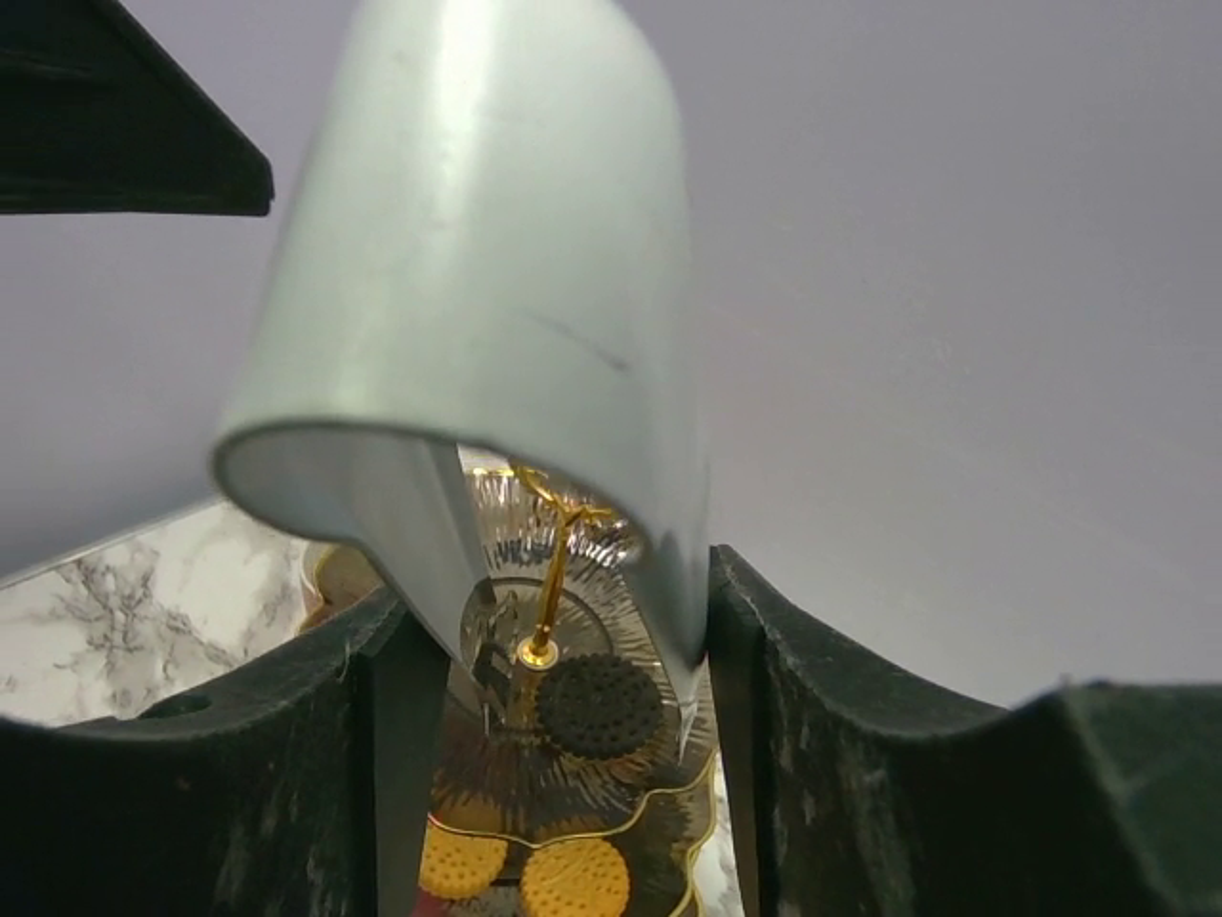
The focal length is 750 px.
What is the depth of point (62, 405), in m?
0.55
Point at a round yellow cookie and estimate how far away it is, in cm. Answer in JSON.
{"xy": [569, 877], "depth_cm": 33.4}
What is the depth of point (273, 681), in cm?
8.3
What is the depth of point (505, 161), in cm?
8.2
